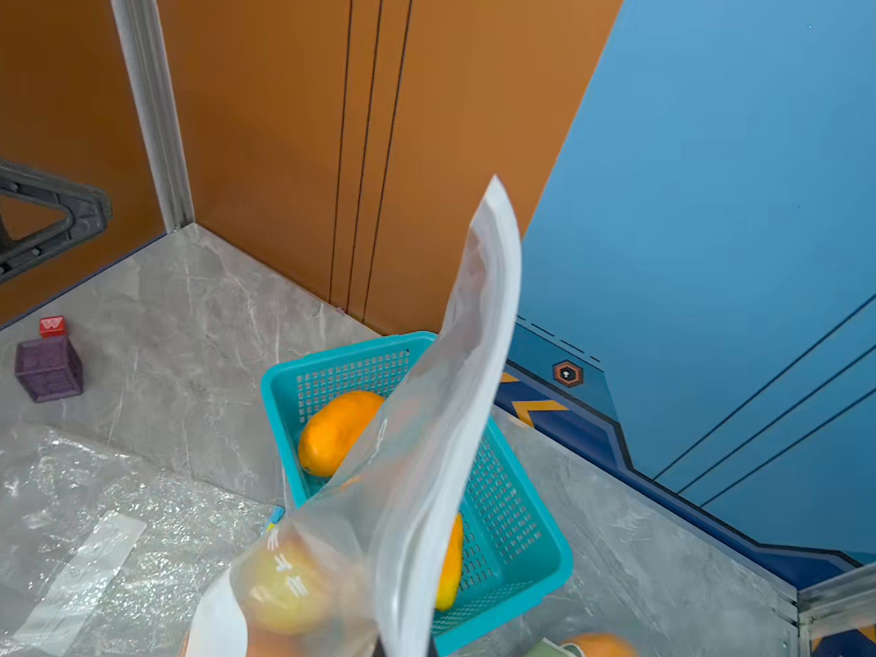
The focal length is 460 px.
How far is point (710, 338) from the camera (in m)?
0.530
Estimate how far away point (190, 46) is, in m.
0.651
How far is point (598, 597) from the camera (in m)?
0.590
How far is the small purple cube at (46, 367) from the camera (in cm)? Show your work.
Physical size ≈ 7.4 cm
Edge pixels: (41, 338), (53, 398)
Apparent size = √((53 − 41)² + (398 − 338)²) = 61 px
Distance = focal length × physical size ÷ apparent size = 460 × 7.4 ÷ 61 = 55.8 cm
